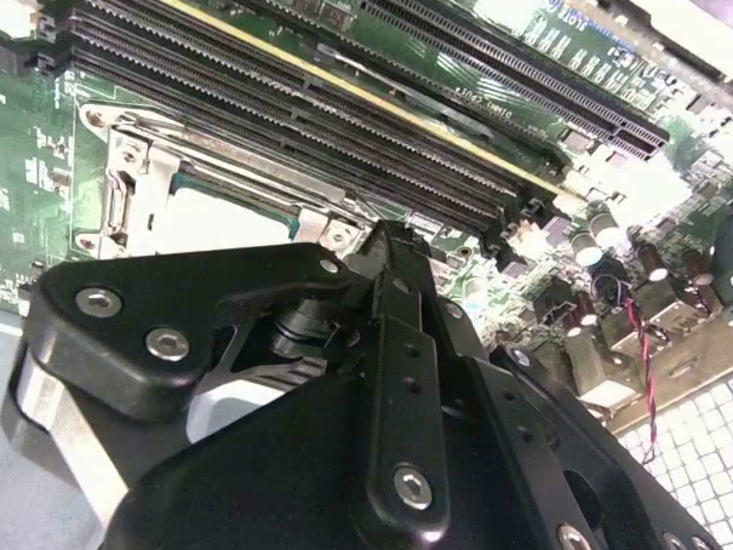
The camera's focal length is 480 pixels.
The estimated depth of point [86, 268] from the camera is 7 cm.
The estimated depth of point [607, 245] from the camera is 16 cm.
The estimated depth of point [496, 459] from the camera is 8 cm.
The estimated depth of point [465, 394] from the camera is 9 cm.
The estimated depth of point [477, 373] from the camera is 9 cm.
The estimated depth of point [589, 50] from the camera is 12 cm.
